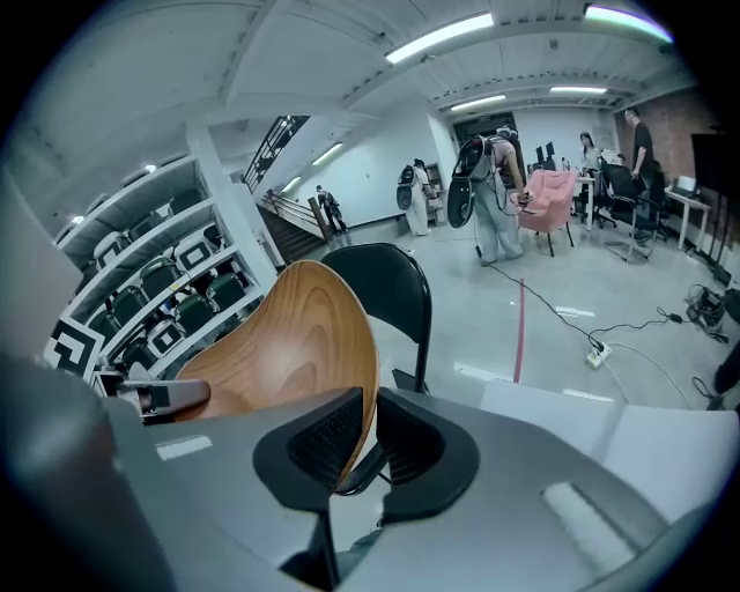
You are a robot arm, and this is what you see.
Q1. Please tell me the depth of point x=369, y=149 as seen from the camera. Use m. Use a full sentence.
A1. From the lens, point x=369, y=149 is about 3.45m away.

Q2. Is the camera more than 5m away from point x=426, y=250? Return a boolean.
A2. false

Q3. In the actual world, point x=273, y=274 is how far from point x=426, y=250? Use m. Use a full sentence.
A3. The estimated distance from point x=426, y=250 to point x=273, y=274 is 2.02m.

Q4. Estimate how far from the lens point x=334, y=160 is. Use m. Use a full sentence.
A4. The camera is separated from point x=334, y=160 by 4.09m.

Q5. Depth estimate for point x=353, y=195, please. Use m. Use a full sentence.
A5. Seen from the camera, point x=353, y=195 lies at a depth of 4.51m.

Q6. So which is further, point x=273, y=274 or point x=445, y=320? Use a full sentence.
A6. Out of point x=273, y=274 and point x=445, y=320, the one further from the camera is point x=273, y=274.

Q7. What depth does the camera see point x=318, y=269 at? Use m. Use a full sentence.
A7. The camera is separated from point x=318, y=269 by 0.16m.

